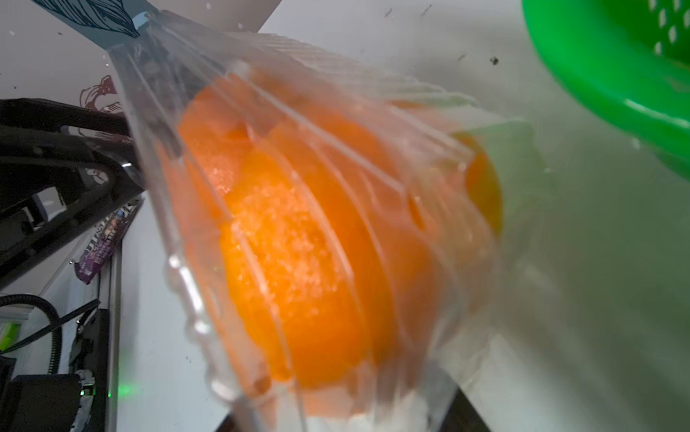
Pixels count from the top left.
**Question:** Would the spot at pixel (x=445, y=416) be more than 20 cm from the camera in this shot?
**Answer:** No

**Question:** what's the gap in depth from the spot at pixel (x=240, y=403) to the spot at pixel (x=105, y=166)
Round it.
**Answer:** 4 cm more distance.

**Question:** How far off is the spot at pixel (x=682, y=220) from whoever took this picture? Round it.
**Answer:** Depth: 12 cm.

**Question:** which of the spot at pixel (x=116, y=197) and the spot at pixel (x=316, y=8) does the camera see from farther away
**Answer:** Farther: the spot at pixel (x=316, y=8)

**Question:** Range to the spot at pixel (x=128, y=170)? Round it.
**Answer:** Somewhere near 12 cm.

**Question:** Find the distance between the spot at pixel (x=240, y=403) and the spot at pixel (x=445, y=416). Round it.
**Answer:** Estimated: 5 cm.

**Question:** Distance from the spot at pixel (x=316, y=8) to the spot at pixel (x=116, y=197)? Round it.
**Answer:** I get 32 cm.

